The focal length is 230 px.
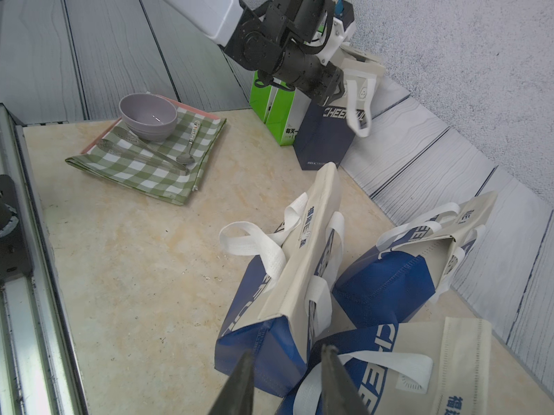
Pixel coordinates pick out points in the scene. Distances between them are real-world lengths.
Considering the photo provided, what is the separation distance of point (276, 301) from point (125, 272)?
0.333m

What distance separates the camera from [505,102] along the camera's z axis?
42.9 centimetres

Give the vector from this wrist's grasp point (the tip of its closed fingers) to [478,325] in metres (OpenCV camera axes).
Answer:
(0.166, 0.038, 0.092)

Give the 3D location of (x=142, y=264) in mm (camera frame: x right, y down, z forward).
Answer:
(-226, 91, 404)

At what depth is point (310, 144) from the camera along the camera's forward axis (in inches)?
24.01

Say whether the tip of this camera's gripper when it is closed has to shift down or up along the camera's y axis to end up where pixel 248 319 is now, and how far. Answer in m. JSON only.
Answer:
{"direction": "down", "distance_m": 0.031}

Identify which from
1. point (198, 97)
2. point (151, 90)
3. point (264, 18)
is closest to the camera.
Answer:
point (264, 18)

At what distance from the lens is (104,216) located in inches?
17.22

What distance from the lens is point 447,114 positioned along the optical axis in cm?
50.5

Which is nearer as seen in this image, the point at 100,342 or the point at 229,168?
the point at 100,342

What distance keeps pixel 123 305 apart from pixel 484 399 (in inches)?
17.12

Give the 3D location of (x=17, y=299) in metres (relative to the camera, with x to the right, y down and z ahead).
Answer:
(-0.358, 0.119, 0.338)

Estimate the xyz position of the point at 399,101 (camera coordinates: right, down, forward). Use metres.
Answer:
(0.305, -0.244, 0.574)

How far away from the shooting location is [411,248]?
0.314m

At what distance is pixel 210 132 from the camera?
2.041ft

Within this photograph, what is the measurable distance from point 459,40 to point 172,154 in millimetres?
638

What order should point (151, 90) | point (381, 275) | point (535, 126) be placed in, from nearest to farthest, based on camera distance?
point (381, 275)
point (535, 126)
point (151, 90)

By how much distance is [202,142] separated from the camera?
1.956ft

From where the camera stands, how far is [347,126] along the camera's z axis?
0.584 meters

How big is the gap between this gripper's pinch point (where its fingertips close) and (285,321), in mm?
84

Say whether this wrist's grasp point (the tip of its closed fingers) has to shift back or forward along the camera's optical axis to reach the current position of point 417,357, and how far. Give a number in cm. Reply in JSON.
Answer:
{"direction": "forward", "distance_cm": 10.6}

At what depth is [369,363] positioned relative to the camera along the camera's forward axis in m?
0.224

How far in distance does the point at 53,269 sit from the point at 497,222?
0.827m

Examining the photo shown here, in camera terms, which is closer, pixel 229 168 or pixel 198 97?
pixel 229 168

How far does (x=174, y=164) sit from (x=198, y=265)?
22.9 centimetres

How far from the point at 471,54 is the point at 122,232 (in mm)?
730
